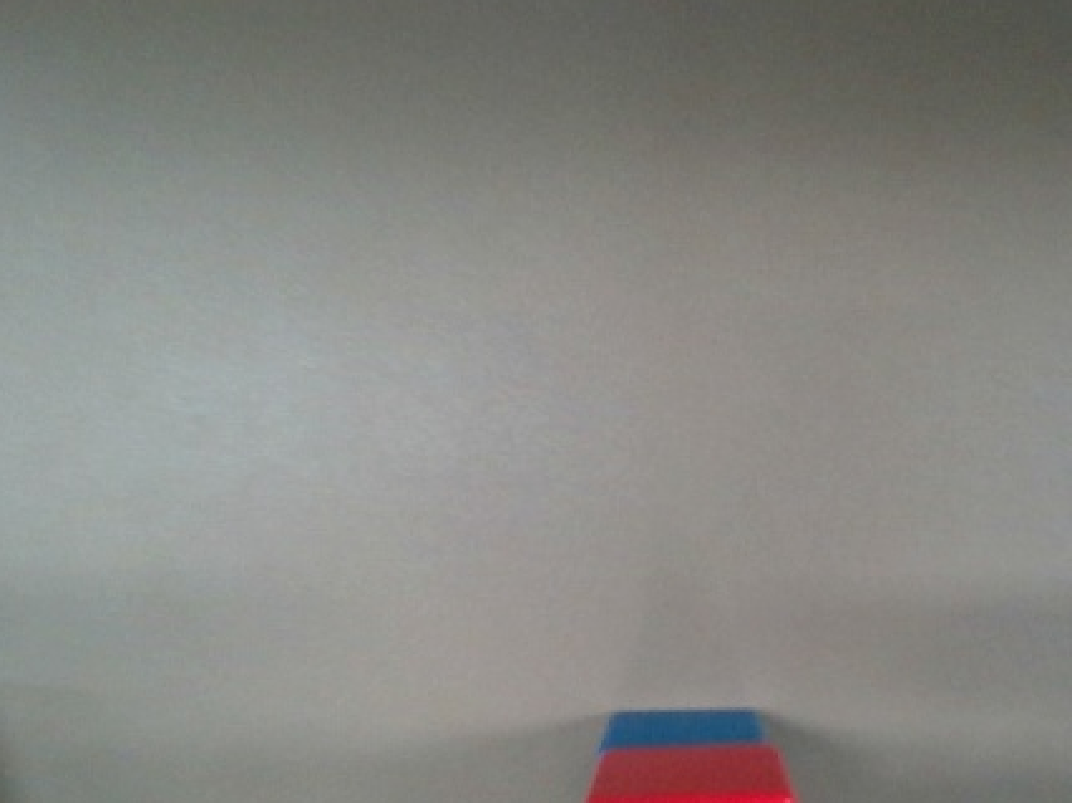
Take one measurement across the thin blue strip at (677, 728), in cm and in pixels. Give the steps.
True size ≈ 4.9 cm
Opposite edges: (606, 733), (762, 723)
Apparent size = √((762 − 606)² + (733 − 723)²) = 156 px
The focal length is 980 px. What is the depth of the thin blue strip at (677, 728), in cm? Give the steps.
Distance = focal length × true size ÷ apparent size = 980 × 4.9 ÷ 156 = 30.8 cm
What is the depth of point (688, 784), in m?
0.252
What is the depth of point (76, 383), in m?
0.343
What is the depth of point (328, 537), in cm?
33.5
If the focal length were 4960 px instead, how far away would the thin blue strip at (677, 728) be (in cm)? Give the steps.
Distance = focal length × true size ÷ apparent size = 4960 × 4.9 ÷ 156 = 155.8 cm
